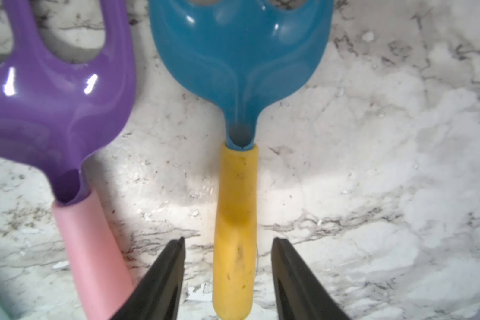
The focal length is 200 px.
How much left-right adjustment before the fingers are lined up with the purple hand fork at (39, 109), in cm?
left 7.2 centimetres

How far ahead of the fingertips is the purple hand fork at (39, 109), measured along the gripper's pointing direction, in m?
0.012 metres

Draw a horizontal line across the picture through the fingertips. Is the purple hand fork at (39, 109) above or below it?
above

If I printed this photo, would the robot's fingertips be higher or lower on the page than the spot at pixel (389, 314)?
higher

